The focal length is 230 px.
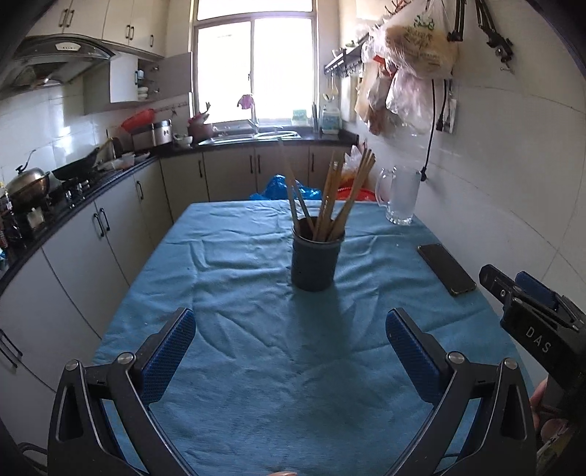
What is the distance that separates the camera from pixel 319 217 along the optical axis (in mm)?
365

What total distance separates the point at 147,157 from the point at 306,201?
1.284 metres

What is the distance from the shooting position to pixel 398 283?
1.254 feet

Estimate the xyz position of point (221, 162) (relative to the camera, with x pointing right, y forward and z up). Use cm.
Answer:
(-48.5, 145.0, 56.8)

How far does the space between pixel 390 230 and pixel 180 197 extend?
1.545 meters

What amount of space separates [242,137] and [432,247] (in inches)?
60.84

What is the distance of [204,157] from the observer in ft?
4.650

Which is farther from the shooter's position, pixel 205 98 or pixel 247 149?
pixel 205 98

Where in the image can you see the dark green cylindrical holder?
(314, 258)

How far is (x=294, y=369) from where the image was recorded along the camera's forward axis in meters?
0.252

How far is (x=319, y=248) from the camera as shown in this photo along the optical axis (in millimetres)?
318

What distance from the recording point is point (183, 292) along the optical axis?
1.168 feet

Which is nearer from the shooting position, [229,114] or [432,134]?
[432,134]

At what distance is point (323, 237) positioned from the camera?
1.191 ft

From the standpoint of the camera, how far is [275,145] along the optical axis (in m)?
1.414

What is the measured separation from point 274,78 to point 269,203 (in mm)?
1684

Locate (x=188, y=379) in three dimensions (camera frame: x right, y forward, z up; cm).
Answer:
(-13.0, 22.6, -17.1)

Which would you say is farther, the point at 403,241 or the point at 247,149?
the point at 247,149
